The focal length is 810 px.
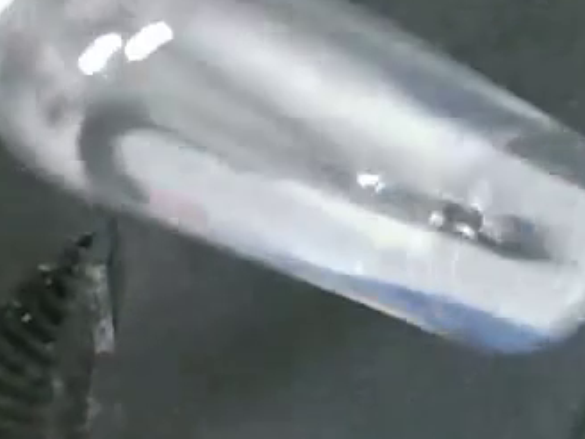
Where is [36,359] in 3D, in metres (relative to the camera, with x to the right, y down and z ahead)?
(-0.032, 0.018, 0.100)

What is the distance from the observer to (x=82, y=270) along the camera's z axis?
0.113m

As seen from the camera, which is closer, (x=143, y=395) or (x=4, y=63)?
(x=4, y=63)

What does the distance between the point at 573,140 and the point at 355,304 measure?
0.191ft

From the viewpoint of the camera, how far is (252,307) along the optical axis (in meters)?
0.184

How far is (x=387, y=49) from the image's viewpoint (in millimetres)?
145

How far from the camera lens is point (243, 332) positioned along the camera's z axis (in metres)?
0.189

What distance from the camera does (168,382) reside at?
194mm

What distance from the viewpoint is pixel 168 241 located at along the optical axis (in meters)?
0.167

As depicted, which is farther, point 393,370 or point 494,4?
point 393,370

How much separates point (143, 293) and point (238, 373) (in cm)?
3.6

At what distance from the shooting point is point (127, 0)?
0.126m

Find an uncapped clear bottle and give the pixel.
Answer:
(254, 173)

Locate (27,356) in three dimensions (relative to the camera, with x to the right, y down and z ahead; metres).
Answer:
(-0.033, 0.017, 0.100)

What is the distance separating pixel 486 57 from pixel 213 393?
101 mm

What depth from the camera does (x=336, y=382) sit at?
0.680 feet

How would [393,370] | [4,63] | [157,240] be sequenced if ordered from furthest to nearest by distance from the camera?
[393,370], [157,240], [4,63]

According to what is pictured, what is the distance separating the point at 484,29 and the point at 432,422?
0.114 meters
